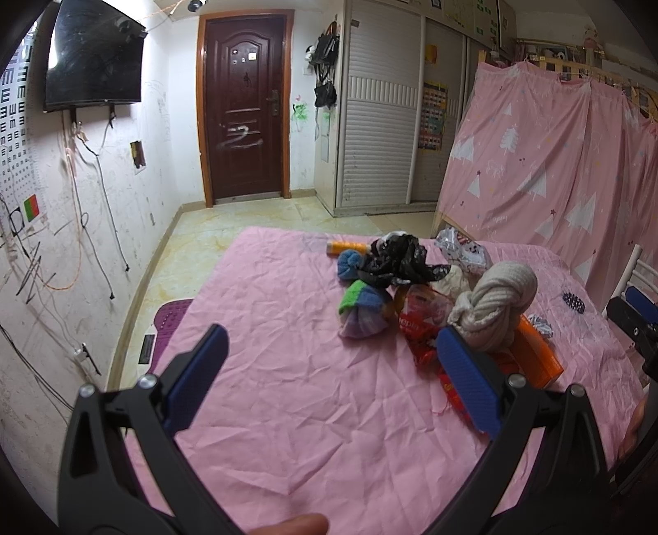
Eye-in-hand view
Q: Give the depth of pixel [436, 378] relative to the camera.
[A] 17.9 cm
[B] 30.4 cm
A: [A] 17.9 cm
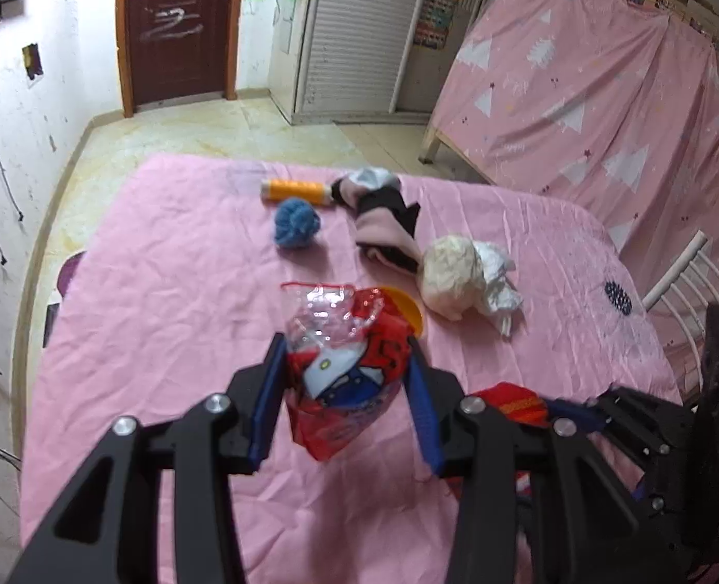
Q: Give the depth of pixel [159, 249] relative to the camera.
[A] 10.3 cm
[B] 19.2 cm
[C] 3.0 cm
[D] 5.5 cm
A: [B] 19.2 cm
